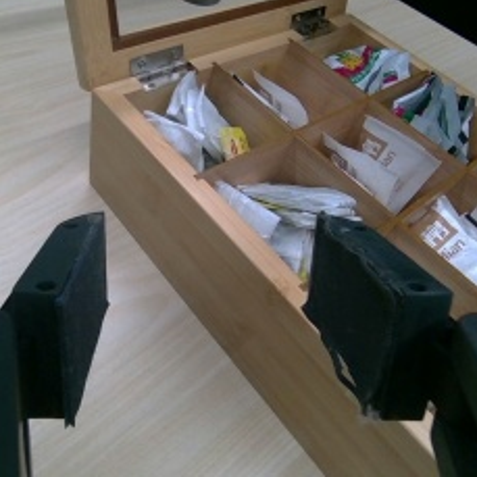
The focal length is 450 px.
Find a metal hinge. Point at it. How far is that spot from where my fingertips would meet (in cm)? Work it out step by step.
Where the fingertips would meet: at (211, 256), depth: about 11.4 cm
Metal hinge: at (159, 67), depth: about 26.3 cm
Ahead = object depth - fingertip depth = 26.3 - 11.4 = 14.9 cm
Right of the fingertips: about -1.7 cm
Down from the fingertips: about -10.0 cm
Total distance = sqrt(ahead^2 + right^2 + down^2) = sqrt(14.9^2 + (-1.7)^2 + (-10.0)^2) = 18.0 cm
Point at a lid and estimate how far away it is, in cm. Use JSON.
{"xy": [115, 13], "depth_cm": 23.4}
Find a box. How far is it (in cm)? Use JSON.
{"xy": [275, 36], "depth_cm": 30.7}
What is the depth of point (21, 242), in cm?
26.5
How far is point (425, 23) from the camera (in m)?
0.529
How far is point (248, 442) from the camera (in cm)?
21.6
